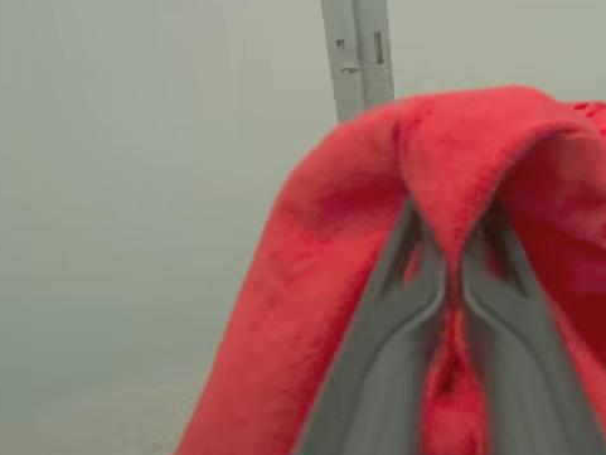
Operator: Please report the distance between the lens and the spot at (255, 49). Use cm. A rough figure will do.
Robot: 63
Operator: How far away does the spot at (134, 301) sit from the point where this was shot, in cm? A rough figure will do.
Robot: 73
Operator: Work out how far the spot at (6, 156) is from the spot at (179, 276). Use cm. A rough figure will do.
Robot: 20
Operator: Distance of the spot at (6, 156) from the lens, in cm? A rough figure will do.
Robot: 64
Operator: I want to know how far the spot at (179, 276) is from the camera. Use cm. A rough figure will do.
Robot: 72
